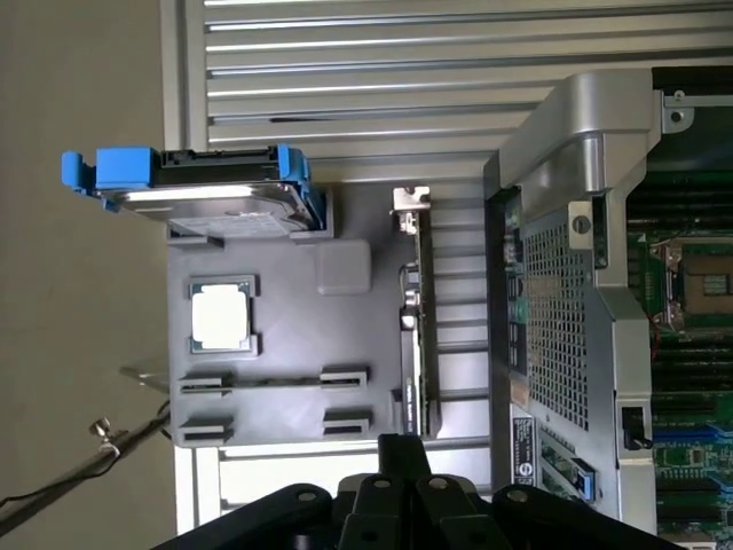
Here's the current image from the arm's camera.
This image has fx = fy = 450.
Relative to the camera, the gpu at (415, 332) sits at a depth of 28.8 centimeters.
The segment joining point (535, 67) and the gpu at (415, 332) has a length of 25.9 centimeters.
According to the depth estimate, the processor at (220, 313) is 34.9 centimeters from the camera.
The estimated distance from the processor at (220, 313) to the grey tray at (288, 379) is 7.4 centimeters.
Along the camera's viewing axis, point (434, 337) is 36.9 centimeters out.
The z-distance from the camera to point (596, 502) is 22.3 centimeters.
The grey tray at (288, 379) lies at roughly 35.6 centimeters from the camera.
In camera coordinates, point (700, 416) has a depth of 35.2 centimeters.
